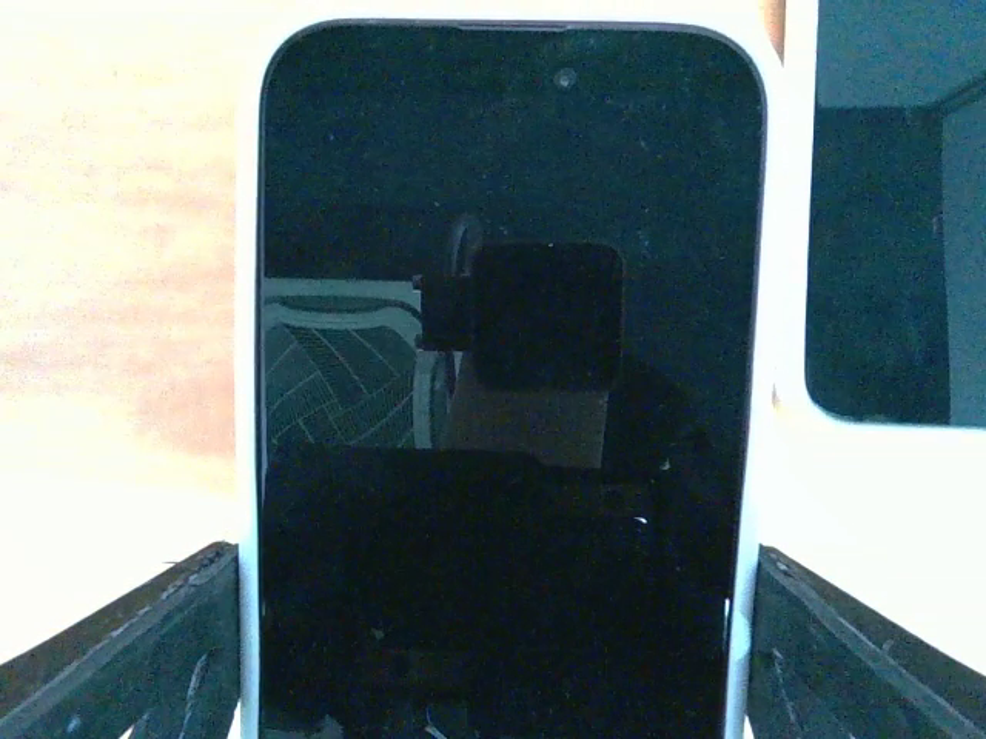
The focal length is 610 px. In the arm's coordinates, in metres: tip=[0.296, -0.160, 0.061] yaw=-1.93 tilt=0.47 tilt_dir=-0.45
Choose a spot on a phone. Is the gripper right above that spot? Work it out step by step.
Phone: pixel (504, 216)
Spot straight below the gripper: (492, 578)
Gap right in the picture ≈ 0.002 m
Gap up in the picture ≈ 0.055 m
Picture right, in the arm's axes = (cos(yaw), sin(yaw)) = (cos(-1.93), sin(-1.93)) = (-0.352, -0.936)
Picture up, in the arm's axes = (-sin(yaw), cos(yaw)) = (0.936, -0.352)
Move = gap right · picture right + gap up · picture up = 0.002 · (-0.352, -0.936) + 0.055 · (0.936, -0.352) = (0.051, -0.021) m
Goal = tip + move = (0.296, -0.160) + (0.051, -0.021) = (0.347, -0.181) m
Length of the move = √(0.051² + (-0.021)²) = 0.055 m
Lined up (within 0.02 m)? 0.055 ≥ 0.02, so no
